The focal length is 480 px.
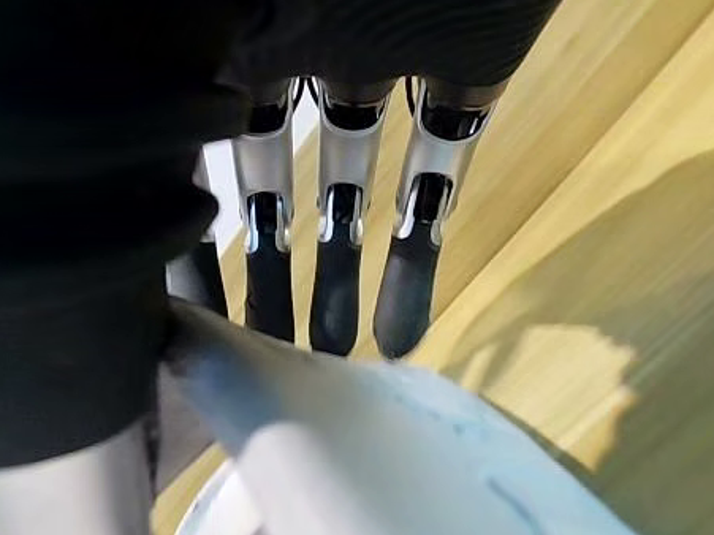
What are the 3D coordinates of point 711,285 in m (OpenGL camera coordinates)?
(0.074, -0.004, -0.107)

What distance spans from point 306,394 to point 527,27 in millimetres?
63

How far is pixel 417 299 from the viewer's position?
13.6cm

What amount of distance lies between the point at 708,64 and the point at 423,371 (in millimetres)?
117

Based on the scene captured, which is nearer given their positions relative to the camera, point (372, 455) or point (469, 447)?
point (372, 455)

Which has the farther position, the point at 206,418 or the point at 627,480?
the point at 627,480

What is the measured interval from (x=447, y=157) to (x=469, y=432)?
64 millimetres

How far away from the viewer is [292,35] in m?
0.06

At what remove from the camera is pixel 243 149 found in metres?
0.12

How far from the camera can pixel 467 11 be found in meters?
0.07

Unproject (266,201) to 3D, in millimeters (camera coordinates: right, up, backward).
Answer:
(-26, 19, -135)

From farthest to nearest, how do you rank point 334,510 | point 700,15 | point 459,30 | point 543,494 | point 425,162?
point 700,15 > point 425,162 > point 543,494 > point 459,30 > point 334,510

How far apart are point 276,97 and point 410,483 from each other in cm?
7.9

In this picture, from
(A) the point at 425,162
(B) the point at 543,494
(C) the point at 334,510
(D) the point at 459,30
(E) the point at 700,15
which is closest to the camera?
(C) the point at 334,510

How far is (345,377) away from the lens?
69 millimetres

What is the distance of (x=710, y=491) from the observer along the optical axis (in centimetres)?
8.8

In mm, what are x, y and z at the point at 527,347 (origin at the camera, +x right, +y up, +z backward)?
(50, -24, -146)

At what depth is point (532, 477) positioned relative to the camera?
9.5 centimetres

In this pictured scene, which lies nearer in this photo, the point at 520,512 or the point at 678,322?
the point at 520,512

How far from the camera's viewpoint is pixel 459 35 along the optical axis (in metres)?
0.07

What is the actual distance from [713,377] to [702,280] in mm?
23

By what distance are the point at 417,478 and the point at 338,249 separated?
0.09 m

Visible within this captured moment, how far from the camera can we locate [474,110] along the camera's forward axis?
0.11 m
